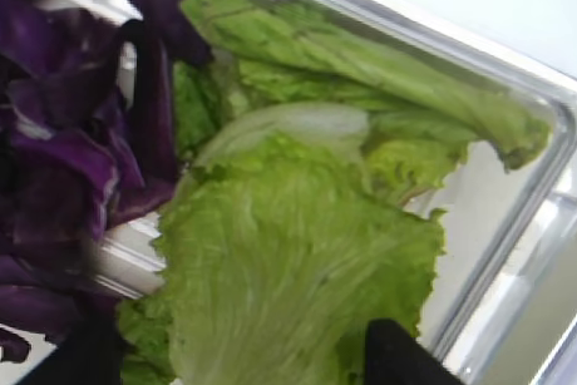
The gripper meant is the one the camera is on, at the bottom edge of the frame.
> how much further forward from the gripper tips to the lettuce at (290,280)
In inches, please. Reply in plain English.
Measured along the approach axis, the fingertips are short of the lettuce at (290,280) by 1.1 inches.
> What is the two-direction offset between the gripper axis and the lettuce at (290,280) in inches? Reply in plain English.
The end effector points straight at the lettuce at (290,280) after shifting 0.4 inches to the right and 0.2 inches up.
